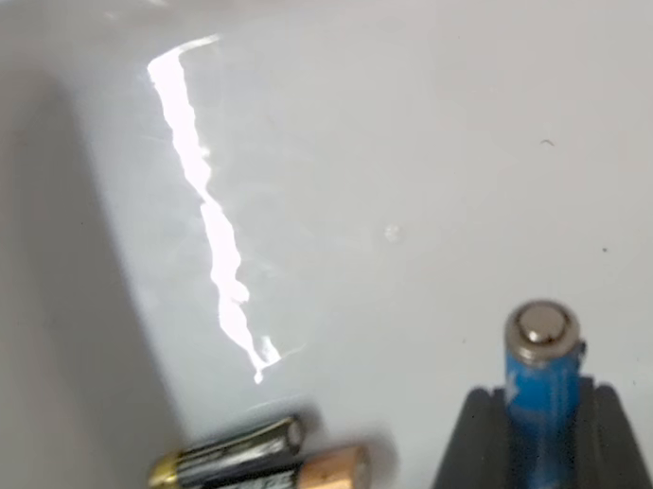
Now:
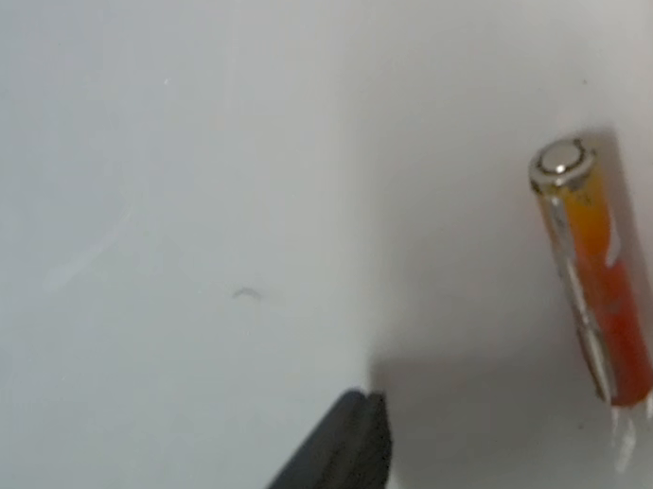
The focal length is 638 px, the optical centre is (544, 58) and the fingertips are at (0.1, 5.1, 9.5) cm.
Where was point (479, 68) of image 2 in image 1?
out of view
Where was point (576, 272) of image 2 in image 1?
out of view
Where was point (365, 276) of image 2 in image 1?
[604, 142]
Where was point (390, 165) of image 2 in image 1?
[617, 83]
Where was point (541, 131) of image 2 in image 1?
out of view
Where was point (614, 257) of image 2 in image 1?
out of view
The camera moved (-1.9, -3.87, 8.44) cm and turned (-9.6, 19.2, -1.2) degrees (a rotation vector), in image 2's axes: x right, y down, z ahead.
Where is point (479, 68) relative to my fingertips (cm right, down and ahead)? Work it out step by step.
In image 1: out of view, so can't triangulate
Estimated depth ≈ 9.1 cm
Right of the camera = (x − centre x) × depth ÷ focal length = (479 − 544) × 9.1 ÷ 638 = -0.9 cm
Down from the camera = (y − centre y) × depth ÷ focal length = (68 − 58) × 9.1 ÷ 638 = 0.1 cm
Offset = (right, down, depth) − fingertips = (-0.9, 0.1, 9.1) − (0.1, 5.1, 9.5) = (-1.0, -5.0, -0.4) cm
Would closing now pinch that exact spot? no
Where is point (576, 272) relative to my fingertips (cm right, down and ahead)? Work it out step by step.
In image 1: out of view, so can't triangulate
Estimated depth ≈ 9.9 cm
Right of the camera ≈ 0.5 cm
Down from the camera ≈ 3.1 cm
Offset = (right, down, depth) − fingertips = (0.5, 3.1, 9.9) − (0.1, 5.1, 9.5) = (0.4, -2.0, 0.4) cm
Would closing now pinch that exact spot? maybe
